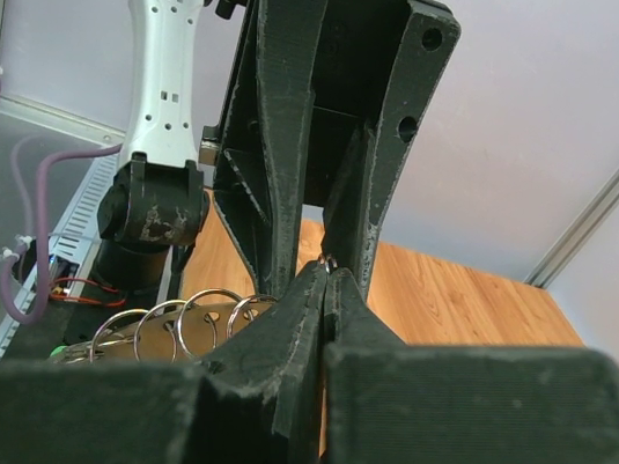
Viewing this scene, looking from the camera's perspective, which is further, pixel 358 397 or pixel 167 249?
pixel 167 249

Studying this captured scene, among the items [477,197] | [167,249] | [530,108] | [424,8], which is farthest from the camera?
[477,197]

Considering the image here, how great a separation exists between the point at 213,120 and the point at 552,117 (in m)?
0.556

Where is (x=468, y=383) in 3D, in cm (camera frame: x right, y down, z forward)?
(1.1, 1.0, 3.3)

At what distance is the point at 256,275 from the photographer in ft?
0.616

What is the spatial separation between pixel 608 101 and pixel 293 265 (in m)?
0.838

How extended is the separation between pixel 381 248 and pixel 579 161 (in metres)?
0.398

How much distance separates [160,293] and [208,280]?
2.62 inches

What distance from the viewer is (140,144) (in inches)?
17.75

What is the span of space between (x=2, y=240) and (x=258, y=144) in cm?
42.6

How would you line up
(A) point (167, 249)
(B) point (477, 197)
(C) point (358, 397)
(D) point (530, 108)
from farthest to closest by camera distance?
1. (B) point (477, 197)
2. (D) point (530, 108)
3. (A) point (167, 249)
4. (C) point (358, 397)

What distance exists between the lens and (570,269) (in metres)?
0.943

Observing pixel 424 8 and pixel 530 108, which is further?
pixel 530 108

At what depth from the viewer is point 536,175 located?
0.860m

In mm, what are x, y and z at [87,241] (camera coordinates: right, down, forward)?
(-240, 10, 560)

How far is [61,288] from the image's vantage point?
1.621 ft

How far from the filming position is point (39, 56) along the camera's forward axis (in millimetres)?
686

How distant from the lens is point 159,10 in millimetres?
468

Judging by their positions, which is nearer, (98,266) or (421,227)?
(98,266)

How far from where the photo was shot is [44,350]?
1.437 ft

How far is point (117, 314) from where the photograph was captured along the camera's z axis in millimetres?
495

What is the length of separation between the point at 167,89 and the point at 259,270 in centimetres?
33.9

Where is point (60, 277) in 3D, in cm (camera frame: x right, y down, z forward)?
(-24.2, 4.4, 50.6)
